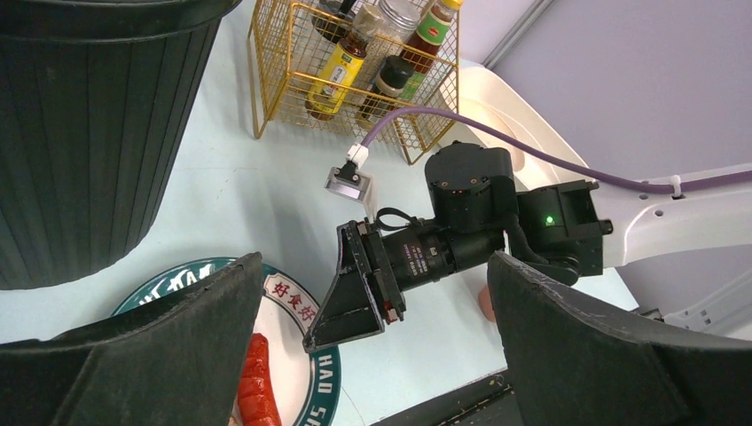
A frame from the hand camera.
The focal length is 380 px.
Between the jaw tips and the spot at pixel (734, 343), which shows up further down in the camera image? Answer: The spot at pixel (734, 343).
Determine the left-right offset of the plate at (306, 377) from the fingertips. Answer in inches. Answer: 2.6 to the left
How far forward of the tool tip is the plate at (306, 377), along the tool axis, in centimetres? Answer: 3.2
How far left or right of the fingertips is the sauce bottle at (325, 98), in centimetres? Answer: 6.7 to the left
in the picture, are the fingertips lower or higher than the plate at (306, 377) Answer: Higher.
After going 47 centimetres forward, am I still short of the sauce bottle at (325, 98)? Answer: No.
